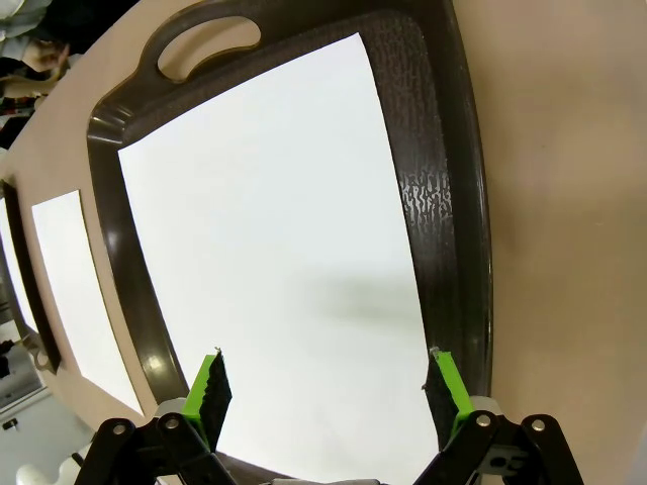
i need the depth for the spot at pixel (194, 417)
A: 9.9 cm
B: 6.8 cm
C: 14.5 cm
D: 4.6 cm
A
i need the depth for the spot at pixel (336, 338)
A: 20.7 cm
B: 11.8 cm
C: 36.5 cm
A
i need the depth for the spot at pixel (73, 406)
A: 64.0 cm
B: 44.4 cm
A
